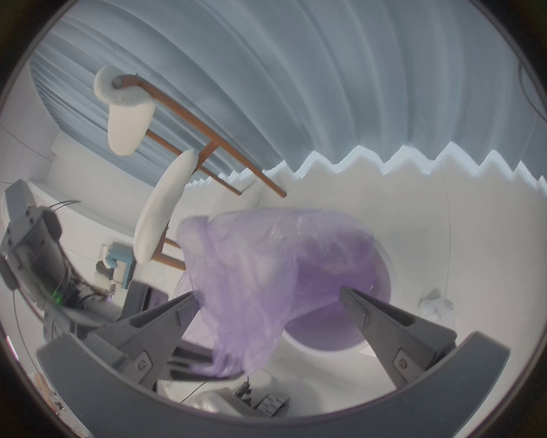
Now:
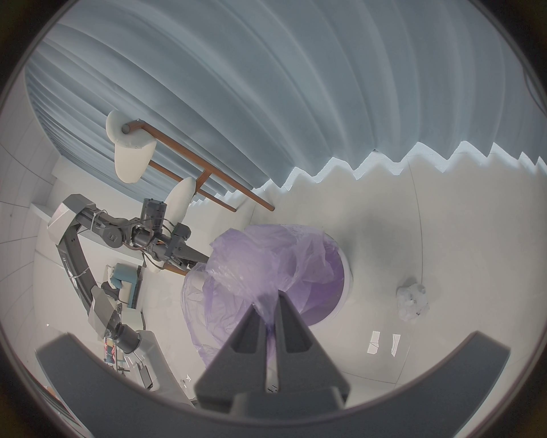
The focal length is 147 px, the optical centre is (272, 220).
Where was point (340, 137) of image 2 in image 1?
[376, 122]
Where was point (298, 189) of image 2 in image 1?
[314, 177]
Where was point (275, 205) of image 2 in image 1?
[286, 191]
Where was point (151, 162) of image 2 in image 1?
[151, 133]
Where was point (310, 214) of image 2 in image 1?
[328, 205]
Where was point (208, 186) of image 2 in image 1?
[212, 164]
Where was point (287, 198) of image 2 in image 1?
[301, 185]
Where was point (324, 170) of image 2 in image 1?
[347, 160]
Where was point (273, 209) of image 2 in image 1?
[284, 195]
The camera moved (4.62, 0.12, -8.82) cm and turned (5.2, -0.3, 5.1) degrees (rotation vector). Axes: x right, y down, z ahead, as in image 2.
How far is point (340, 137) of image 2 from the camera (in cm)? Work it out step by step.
Match in image 1: (376, 122)
Lens distortion: too large to triangulate
Depth ≈ 43.5 cm
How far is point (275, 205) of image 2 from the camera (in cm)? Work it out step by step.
Match in image 1: (286, 191)
Lens distortion: small
Corrected for the turn = (286, 191) rotated by (-5.2, 0.3, -5.1) degrees = (285, 203)
Disparity in x = 285 - 275 = 10 px
Pixels from centre = 285 - 272 = 13 px
Depth = (focal length · move right - pixels from centre · move ahead) / disparity = (147 · 4.62 - 13 · (-8.82)) / 10 = (679.14 - (-114.66)) / 10 = 793.8 / 10 = 79.4 cm
